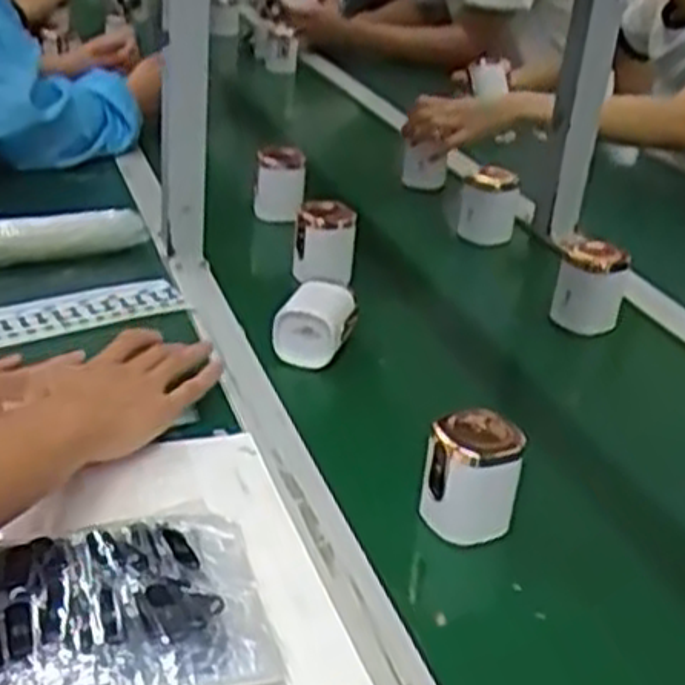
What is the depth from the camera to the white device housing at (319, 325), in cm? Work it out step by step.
Edge pixels: (315, 280), (315, 371)
Physical span parallel to the image plane: about 7.8 cm
Span in pixels = 371 - 280 = 91 px
Focal length: about 1030 px
Distance = focal length * physical span / span in pixels = 1030 * 7.8 / 91 = 88.3 cm
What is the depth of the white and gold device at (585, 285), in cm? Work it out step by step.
Edge pixels: (598, 240), (578, 335)
Physical span parallel to the image plane: about 9.2 cm
Span in pixels = sqrt((598 - 578)^2 + (335 - 240)^2) = 97 px
Distance = focal length * physical span / span in pixels = 1030 * 9.2 / 97 = 97.7 cm
